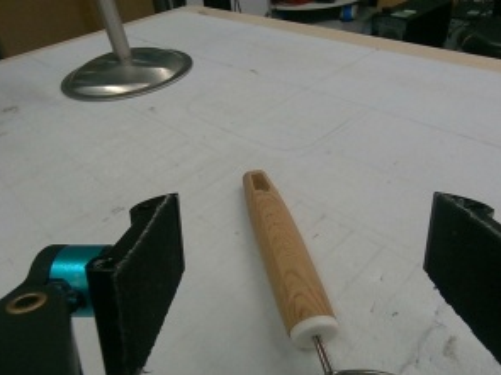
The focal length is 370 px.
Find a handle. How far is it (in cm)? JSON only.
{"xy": [298, 289], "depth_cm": 15.6}
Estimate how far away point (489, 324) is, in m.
0.079
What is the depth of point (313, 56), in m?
0.417
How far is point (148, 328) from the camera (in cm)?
7.6
